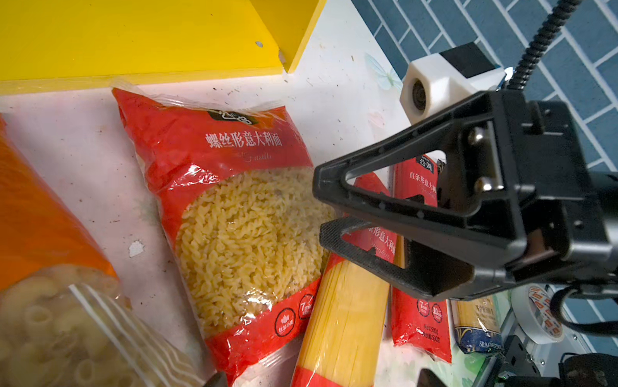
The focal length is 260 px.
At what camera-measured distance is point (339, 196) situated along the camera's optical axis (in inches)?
4.31

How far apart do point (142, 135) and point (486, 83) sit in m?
0.229

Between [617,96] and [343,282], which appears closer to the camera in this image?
[343,282]

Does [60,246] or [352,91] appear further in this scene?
[352,91]

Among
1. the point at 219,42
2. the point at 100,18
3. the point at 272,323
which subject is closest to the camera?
the point at 272,323

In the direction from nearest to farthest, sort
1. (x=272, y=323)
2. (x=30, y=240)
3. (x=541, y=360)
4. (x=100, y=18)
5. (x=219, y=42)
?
(x=30, y=240)
(x=272, y=323)
(x=100, y=18)
(x=219, y=42)
(x=541, y=360)

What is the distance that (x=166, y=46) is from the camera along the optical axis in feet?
0.993

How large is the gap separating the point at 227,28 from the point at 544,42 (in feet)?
1.108

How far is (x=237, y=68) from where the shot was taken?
0.337 m

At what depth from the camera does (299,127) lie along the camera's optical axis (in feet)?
1.171

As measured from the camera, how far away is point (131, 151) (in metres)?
0.244

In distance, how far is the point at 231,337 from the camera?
17.7 centimetres

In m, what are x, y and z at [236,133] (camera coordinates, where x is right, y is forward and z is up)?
(-0.062, 0.237, 0.046)

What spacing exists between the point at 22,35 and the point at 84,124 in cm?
7.7

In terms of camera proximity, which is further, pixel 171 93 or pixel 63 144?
pixel 171 93

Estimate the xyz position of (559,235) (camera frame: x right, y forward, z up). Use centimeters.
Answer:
(8.0, 7.8, -1.3)

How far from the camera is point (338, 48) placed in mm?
499

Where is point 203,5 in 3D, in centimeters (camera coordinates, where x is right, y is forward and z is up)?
(-12.7, 35.7, 21.0)

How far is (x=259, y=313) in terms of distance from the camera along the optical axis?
0.191 meters

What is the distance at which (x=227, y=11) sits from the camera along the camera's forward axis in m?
0.375

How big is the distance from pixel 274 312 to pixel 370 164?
0.461 feet

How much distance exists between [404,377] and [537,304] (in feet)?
1.050

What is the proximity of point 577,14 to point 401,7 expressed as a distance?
0.991ft
